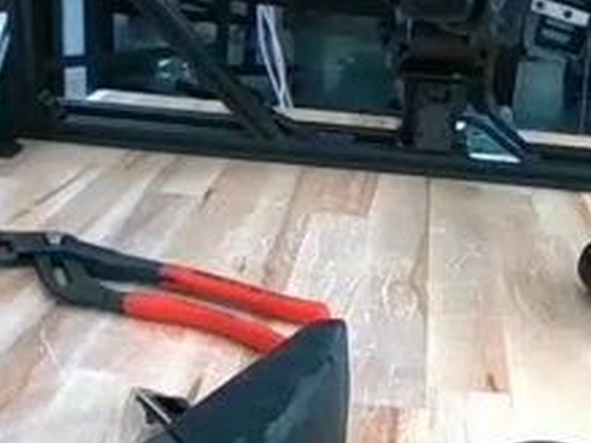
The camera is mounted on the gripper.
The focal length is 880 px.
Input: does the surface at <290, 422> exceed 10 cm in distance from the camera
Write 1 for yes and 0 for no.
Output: 0
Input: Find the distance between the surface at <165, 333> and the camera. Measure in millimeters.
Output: 490 mm
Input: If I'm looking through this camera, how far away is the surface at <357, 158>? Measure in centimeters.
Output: 76.0 cm
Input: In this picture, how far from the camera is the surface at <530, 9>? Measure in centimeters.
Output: 58.7 cm
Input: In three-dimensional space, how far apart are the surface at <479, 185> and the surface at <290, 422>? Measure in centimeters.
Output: 68.3 cm
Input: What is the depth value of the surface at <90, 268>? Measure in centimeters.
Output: 54.3 cm
